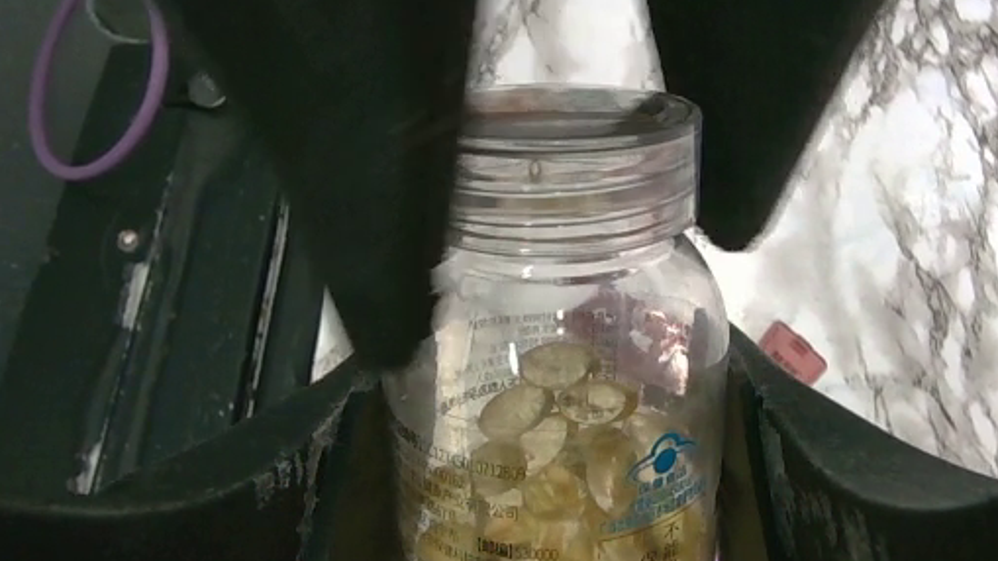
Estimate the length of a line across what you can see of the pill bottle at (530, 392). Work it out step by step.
Real size ≈ 4.6 cm
Opposite edges: (385, 392), (724, 392)
Size in the image = 724 − 385 = 339 px
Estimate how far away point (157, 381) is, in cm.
38.1
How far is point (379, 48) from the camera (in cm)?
6.0
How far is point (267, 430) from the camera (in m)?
0.091
